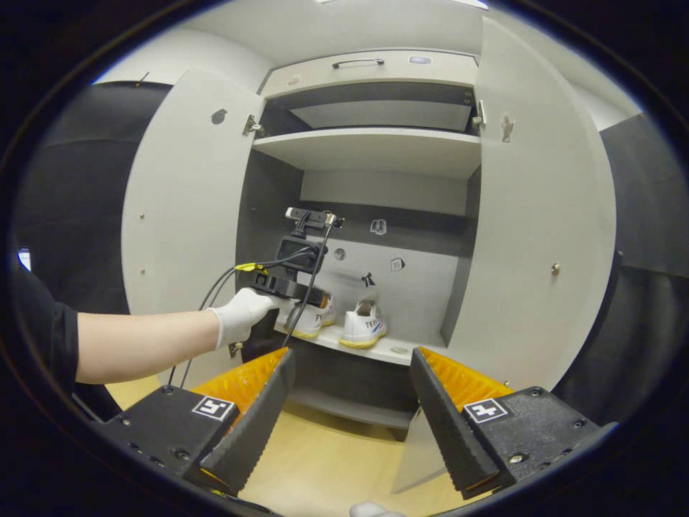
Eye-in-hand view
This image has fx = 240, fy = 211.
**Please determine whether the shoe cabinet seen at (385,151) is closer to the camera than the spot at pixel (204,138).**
no

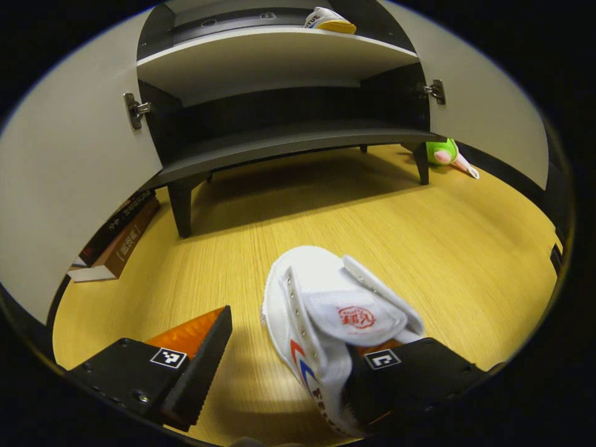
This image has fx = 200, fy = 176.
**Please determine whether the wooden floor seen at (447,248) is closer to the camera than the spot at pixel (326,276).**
no

